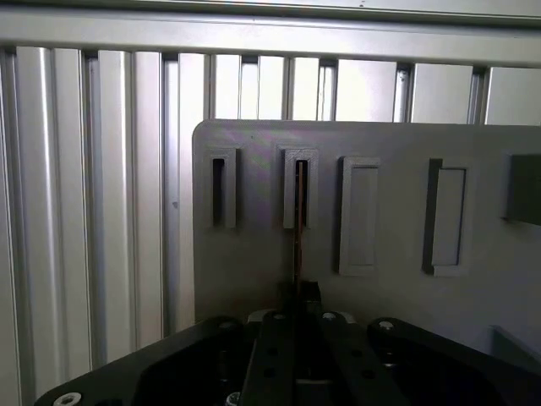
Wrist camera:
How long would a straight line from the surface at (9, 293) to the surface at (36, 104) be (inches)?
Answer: 4.0 in
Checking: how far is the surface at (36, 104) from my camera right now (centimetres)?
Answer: 16.6 cm
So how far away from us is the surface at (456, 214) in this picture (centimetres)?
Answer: 16.2 cm
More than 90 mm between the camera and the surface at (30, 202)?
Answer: yes
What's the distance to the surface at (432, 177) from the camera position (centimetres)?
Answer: 16.2 cm
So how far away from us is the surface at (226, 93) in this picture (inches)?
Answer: 6.6 in
